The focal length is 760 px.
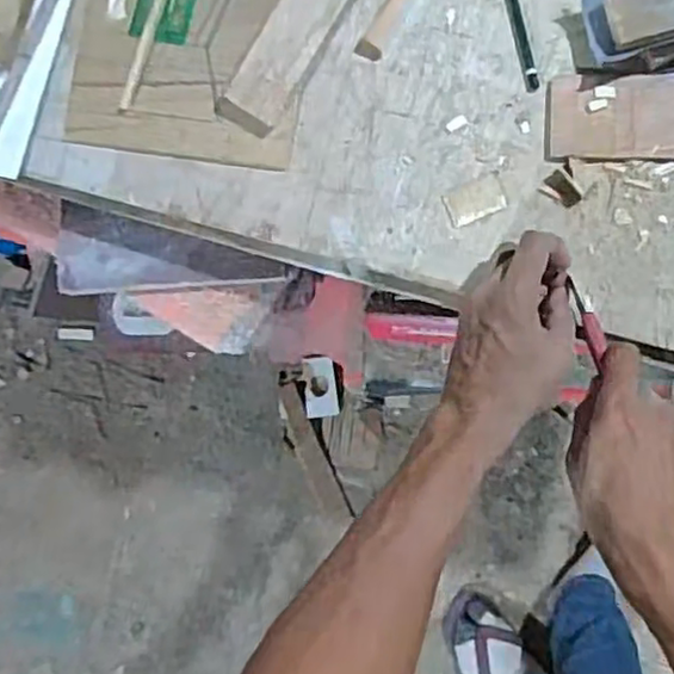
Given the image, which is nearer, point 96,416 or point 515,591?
point 515,591

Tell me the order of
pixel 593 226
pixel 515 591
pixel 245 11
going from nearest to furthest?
pixel 593 226 → pixel 245 11 → pixel 515 591

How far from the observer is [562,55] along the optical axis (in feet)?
1.741

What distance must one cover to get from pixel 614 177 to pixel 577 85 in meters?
0.072

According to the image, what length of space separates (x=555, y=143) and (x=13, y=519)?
120.4cm

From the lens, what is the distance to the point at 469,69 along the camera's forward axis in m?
0.548

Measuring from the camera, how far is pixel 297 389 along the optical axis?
1.299 metres

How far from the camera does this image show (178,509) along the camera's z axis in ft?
4.436

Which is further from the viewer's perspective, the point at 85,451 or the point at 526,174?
the point at 85,451

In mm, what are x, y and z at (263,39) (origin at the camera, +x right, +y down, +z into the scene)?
(-53, -217, 549)

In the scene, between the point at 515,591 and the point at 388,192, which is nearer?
the point at 388,192

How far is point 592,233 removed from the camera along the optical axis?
52.5cm

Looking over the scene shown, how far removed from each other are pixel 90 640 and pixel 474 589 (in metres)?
0.638

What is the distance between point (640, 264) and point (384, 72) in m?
0.237

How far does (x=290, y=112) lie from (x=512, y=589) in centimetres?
90.3

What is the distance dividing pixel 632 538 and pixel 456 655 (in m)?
0.862

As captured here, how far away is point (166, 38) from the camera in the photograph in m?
0.587

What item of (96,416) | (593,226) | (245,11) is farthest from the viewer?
(96,416)

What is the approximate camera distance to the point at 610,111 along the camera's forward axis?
0.516 m

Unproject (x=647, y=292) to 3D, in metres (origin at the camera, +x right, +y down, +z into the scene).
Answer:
(0.220, -0.031, 0.518)

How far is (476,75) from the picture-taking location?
1.794 feet

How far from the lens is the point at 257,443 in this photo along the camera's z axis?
132.4 centimetres

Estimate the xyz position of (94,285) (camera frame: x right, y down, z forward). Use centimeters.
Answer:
(-20.3, -4.6, 67.4)
